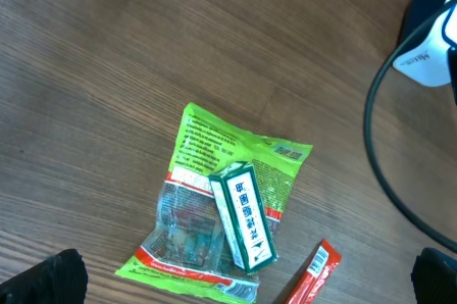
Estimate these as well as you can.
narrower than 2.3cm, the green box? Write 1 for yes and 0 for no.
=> 0
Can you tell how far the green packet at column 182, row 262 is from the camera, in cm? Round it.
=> Around 28cm.
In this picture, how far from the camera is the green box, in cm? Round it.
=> The depth is 28cm.
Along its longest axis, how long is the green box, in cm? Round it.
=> That's around 10cm.
